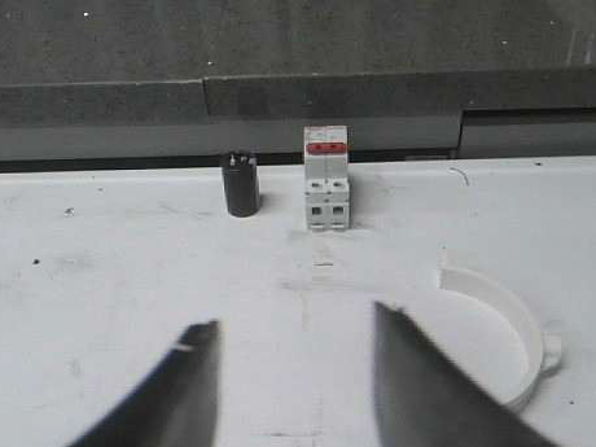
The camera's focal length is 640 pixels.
the breaker camera distance: 50 cm
the breaker grip opening: 3 cm
